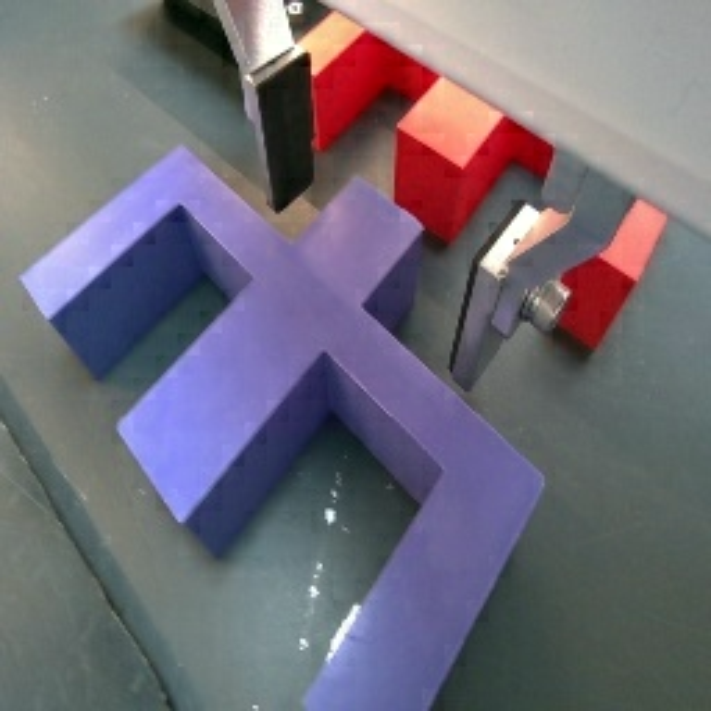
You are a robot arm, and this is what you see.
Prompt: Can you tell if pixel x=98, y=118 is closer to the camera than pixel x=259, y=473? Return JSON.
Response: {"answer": false}

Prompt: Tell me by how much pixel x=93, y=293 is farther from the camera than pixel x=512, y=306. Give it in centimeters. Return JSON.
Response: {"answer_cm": 3.1}

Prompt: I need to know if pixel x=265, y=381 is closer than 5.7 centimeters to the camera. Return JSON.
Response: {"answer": false}

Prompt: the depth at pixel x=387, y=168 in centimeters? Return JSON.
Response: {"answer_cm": 20.2}

